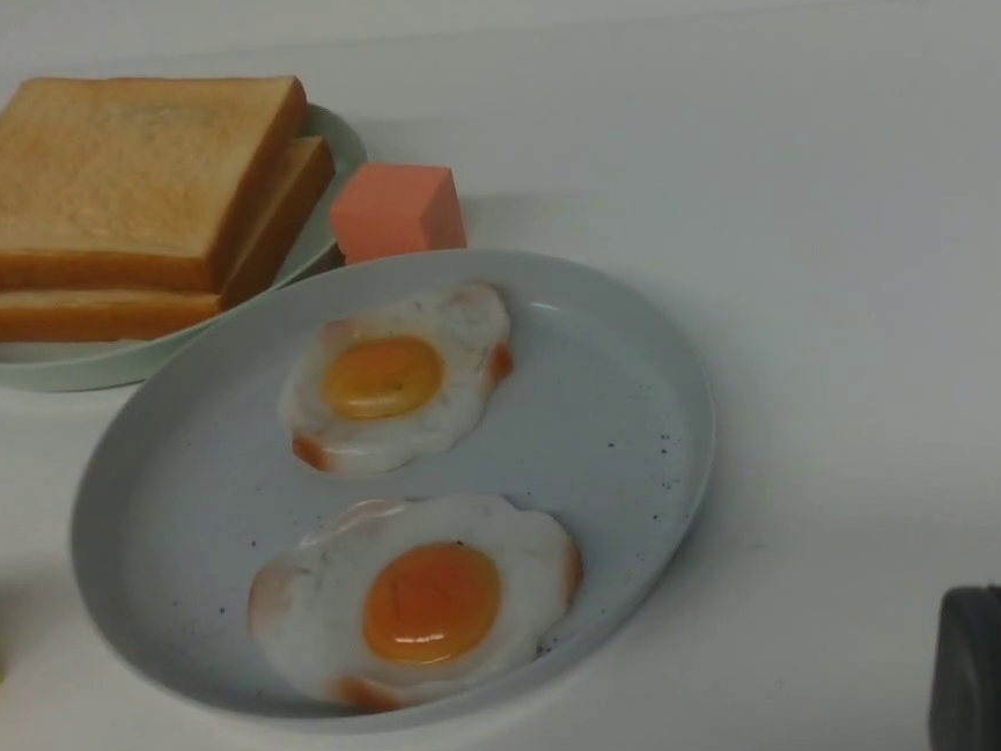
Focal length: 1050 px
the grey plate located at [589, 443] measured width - 7.3 inches
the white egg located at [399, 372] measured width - 3.0 inches
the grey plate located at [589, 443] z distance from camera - 12.9 inches
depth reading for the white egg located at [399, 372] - 13.5 inches
